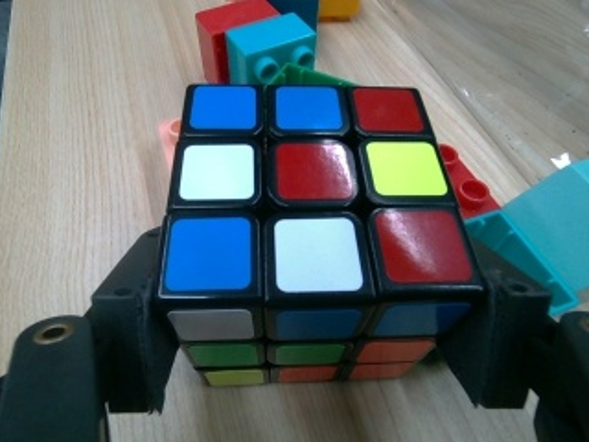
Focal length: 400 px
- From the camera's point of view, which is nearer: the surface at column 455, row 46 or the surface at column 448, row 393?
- the surface at column 448, row 393
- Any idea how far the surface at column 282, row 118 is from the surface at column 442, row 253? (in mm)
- approx. 43 millimeters
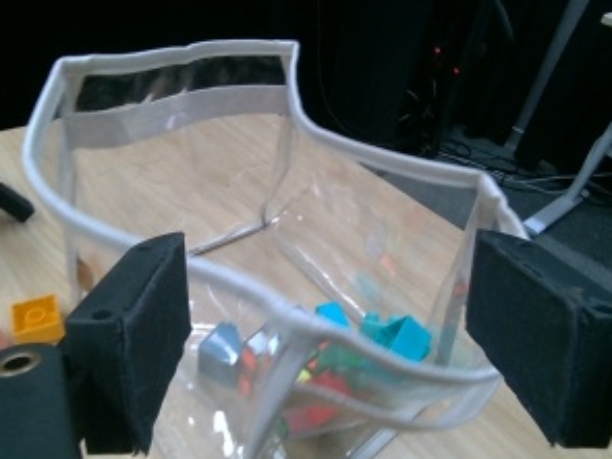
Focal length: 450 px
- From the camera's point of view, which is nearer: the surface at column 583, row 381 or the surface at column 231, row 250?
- the surface at column 583, row 381
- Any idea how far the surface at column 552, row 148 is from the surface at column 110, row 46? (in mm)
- approx. 1777 millimeters
